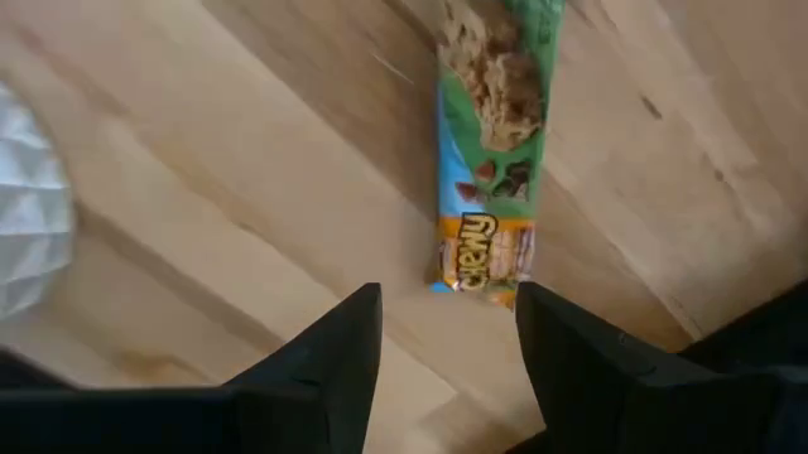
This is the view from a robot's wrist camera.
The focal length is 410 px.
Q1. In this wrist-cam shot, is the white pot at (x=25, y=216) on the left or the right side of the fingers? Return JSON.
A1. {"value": "left"}

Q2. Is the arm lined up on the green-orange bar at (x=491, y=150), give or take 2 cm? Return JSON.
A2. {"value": false}

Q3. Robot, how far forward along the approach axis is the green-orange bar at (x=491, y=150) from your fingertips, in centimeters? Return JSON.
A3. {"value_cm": 4}

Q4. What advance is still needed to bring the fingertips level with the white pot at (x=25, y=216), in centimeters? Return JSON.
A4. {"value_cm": 3}

